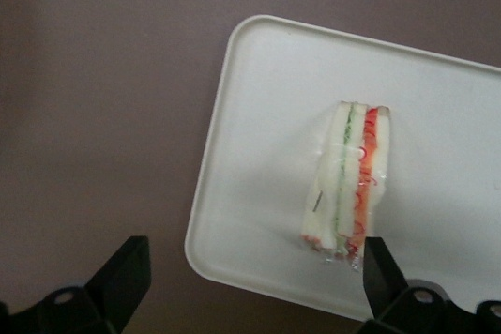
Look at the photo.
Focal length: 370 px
Say whether the arm needs to shift left or right to align with the tray at pixel (478, 214).
Answer:
From what I can see, right.
From the fingertips, how far forward (along the gripper axis) is the tray at pixel (478, 214)?
Answer:
17.1 centimetres more.
